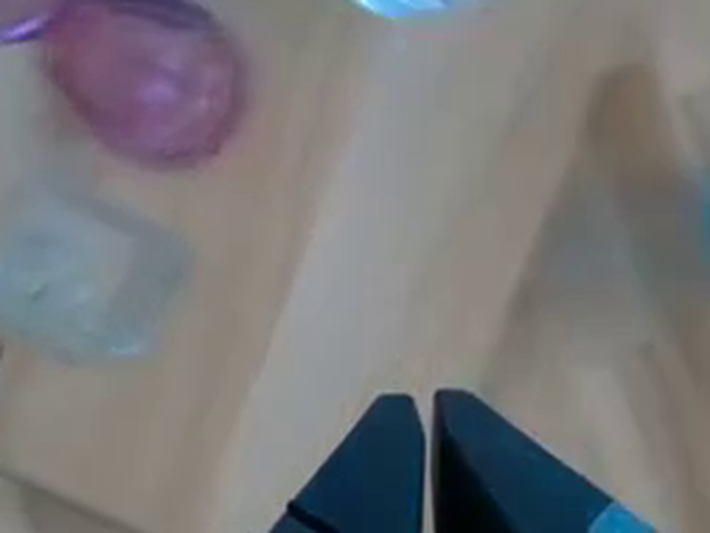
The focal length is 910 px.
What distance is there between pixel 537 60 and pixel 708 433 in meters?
0.180

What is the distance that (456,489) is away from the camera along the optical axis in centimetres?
8.4

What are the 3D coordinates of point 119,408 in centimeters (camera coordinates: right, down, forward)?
(-10.2, 6.1, 39.3)

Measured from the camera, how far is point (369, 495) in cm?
7.7

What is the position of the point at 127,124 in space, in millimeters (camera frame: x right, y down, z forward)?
(-84, -52, 338)

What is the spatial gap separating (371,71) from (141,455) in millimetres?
190

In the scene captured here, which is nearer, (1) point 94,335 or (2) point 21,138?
(1) point 94,335

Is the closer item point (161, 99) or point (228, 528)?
point (161, 99)

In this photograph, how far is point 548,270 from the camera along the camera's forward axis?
1.363 ft

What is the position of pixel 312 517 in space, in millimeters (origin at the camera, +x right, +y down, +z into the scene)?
(-3, 20, 72)

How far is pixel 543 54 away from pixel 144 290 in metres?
0.185

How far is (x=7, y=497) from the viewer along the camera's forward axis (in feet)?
1.456

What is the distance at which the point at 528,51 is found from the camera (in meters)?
0.375

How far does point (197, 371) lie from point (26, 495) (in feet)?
0.417

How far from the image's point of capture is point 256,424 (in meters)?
0.385

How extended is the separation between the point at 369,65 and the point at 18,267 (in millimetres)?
164

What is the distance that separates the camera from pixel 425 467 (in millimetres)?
85

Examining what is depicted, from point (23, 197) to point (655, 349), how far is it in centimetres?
30.6

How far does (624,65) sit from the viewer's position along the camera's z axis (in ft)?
1.358

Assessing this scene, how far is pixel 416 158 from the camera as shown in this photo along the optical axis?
0.380 meters

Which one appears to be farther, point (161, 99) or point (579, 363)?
point (579, 363)

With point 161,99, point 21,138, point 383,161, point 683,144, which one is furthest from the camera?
point 21,138

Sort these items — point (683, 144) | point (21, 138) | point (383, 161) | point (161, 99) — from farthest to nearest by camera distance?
point (21, 138)
point (683, 144)
point (383, 161)
point (161, 99)
